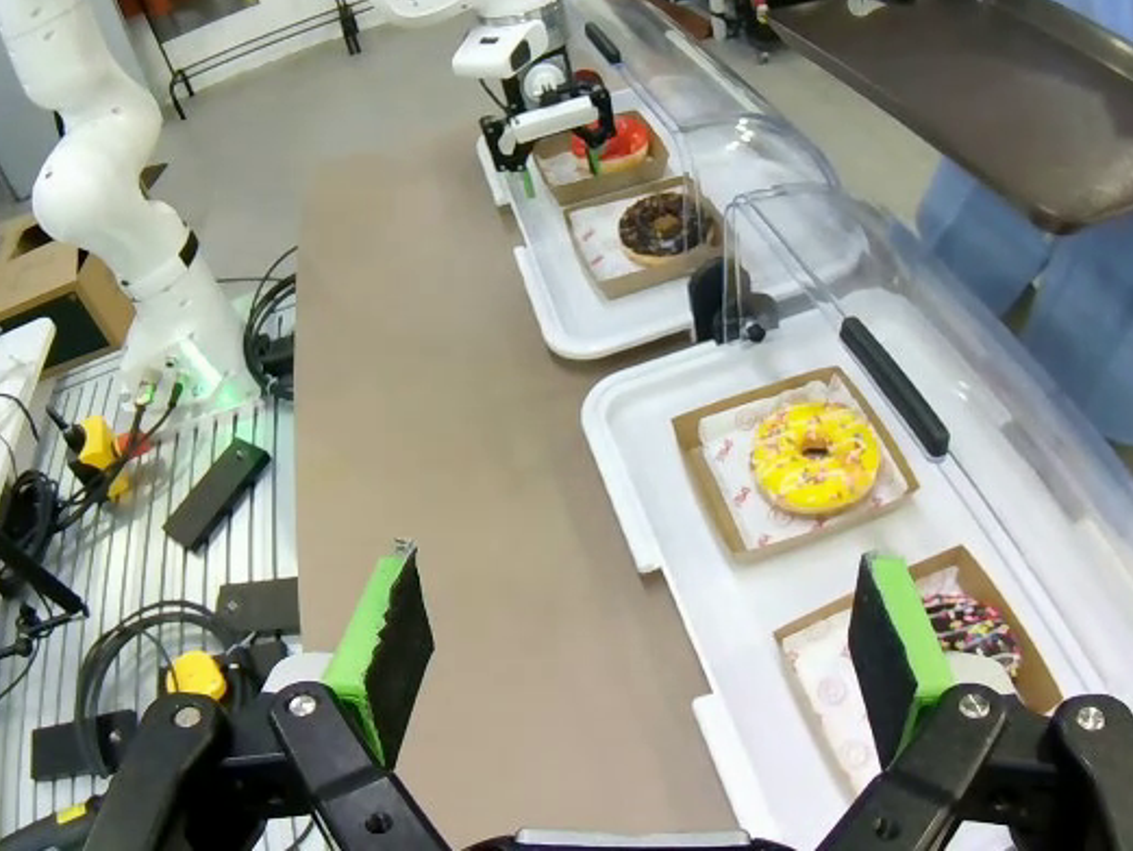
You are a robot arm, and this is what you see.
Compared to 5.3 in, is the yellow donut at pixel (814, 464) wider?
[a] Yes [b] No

b

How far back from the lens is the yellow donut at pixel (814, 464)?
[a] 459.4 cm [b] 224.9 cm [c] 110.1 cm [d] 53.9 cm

d

